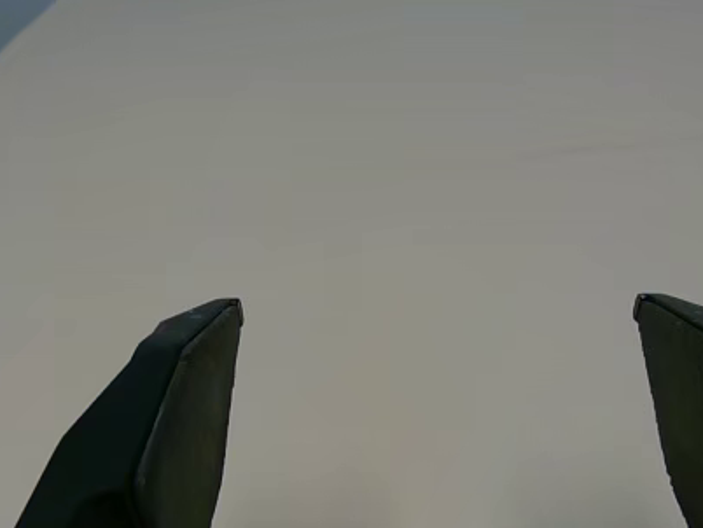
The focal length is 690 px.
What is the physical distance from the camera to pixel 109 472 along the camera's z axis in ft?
0.249

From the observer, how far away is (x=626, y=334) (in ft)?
0.782

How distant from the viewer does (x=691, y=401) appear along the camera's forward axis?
9.9 centimetres

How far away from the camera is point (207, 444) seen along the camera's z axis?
0.102 metres

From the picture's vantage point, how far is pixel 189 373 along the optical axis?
0.314ft

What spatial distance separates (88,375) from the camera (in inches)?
9.94

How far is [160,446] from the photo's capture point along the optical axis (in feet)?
0.271

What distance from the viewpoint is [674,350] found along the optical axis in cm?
10.6
